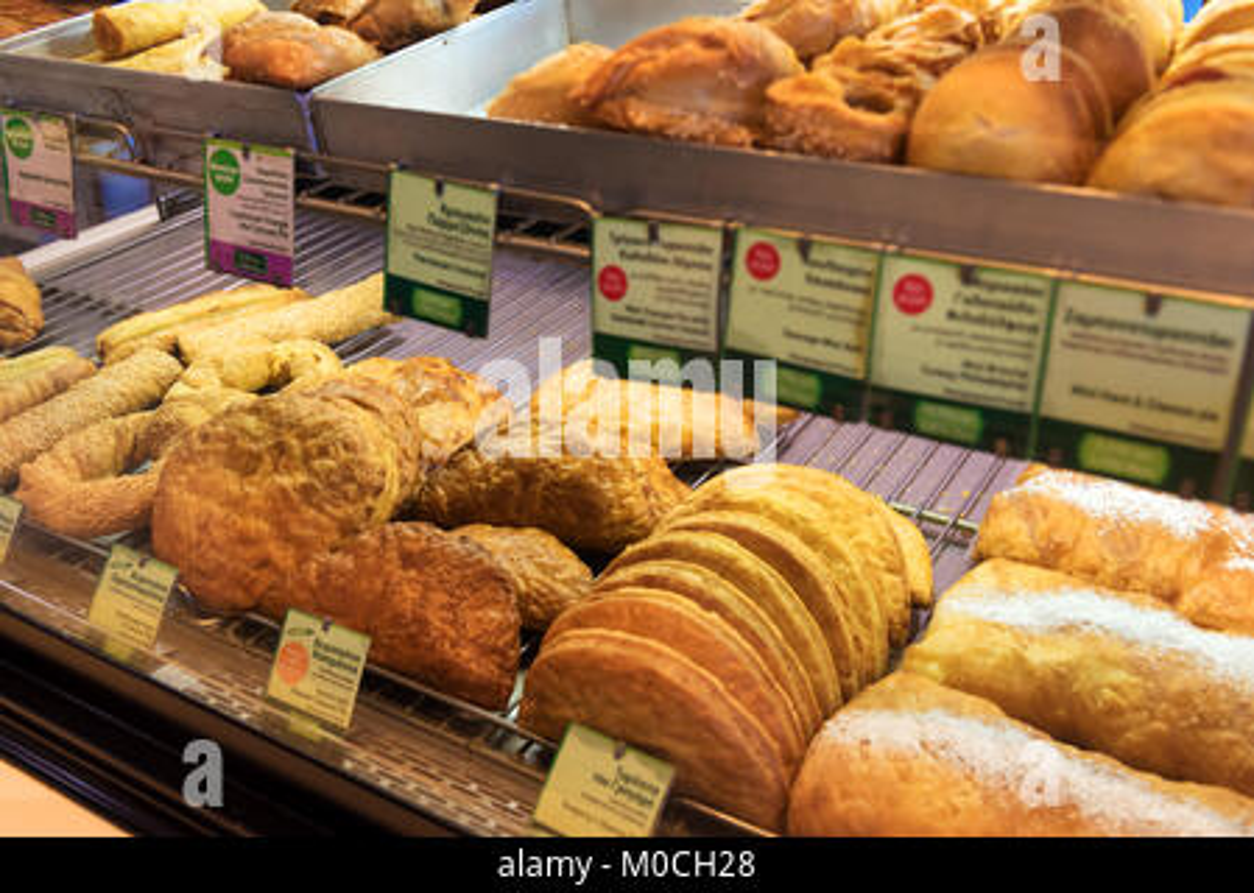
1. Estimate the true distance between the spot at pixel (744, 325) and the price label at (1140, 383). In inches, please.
9.0
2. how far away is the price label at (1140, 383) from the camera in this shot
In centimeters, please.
92.4
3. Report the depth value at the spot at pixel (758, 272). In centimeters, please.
101.5
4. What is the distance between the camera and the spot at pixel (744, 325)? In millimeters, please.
1035
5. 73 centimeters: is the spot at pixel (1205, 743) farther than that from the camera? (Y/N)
Y
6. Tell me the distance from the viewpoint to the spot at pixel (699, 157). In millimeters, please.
1021
